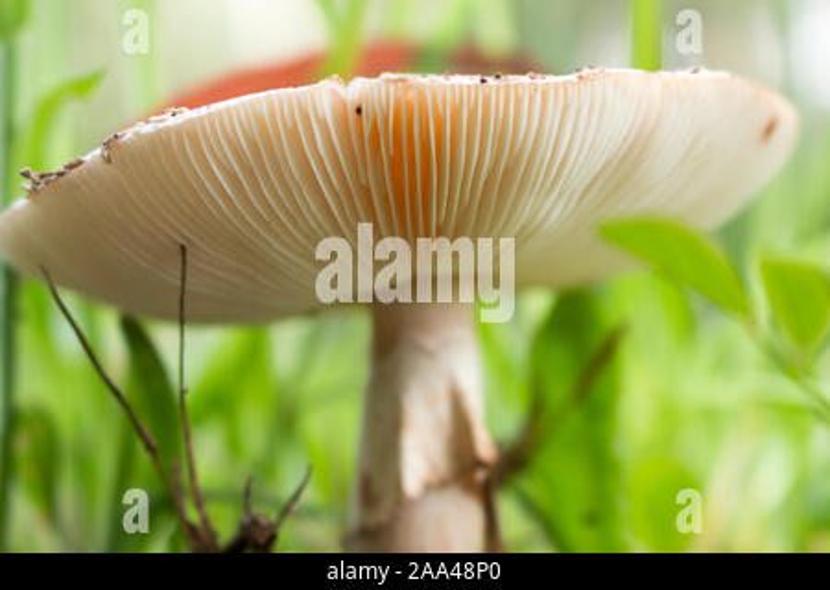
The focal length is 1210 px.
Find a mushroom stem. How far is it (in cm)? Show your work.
Position in the image: (423, 436)
Opposite edges: (415, 550), (430, 305)
Size in pixels = sqrt((430 - 415)**2 + (550 - 305)**2) = 245 px
Actual size ~ 3.9 cm
Depth = focal length * actual size / size in pixels = 1210 * 3.9 / 245 = 19.3 cm
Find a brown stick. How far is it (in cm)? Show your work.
Position in the image: (122, 404)
Opposite edges: (41, 268), (190, 526)
Size in pixels = sqrt((190 - 41)**2 + (526 - 268)**2) = 298 px
Actual size ~ 4.2 cm
Depth = focal length * actual size / size in pixels = 1210 * 4.2 / 298 = 17.1 cm
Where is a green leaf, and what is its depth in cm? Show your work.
Position in the image: (578, 430)
Opposite edges: (574, 292), (581, 550)
Size in pixels = sqrt((581 - 574)**2 + (550 - 292)**2) = 258 px
Actual size ~ 4.4 cm
Depth = focal length * actual size / size in pixels = 1210 * 4.4 / 258 = 20.6 cm
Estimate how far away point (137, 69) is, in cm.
24.5
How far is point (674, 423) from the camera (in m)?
0.23
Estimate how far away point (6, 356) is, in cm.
20.6
